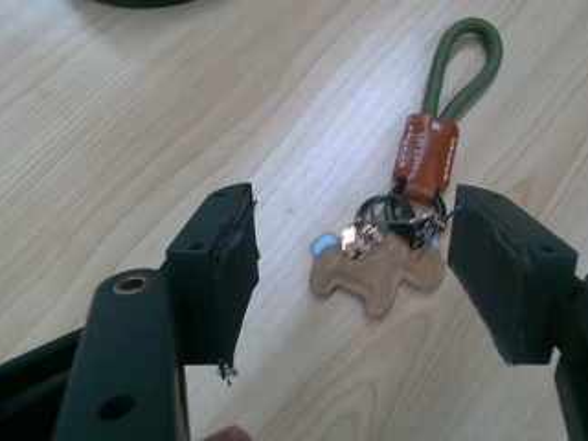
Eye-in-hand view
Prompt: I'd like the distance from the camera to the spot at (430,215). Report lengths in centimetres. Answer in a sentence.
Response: Along the camera's viewing axis, the spot at (430,215) is 17.5 centimetres out.

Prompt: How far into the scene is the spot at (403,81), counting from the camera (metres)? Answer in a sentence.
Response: The spot at (403,81) has a depth from the camera of 0.199 metres.

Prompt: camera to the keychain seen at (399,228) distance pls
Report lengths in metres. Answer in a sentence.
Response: Relative to the camera, the keychain seen at (399,228) sits at a depth of 0.172 metres.

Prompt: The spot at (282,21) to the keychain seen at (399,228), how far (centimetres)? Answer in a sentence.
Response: Measured point to point, the spot at (282,21) and the keychain seen at (399,228) are 12.9 centimetres apart.

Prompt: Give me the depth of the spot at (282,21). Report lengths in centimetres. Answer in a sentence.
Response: The spot at (282,21) appears at a camera distance of 21.4 centimetres.

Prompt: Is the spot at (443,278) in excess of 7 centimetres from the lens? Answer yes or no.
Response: yes

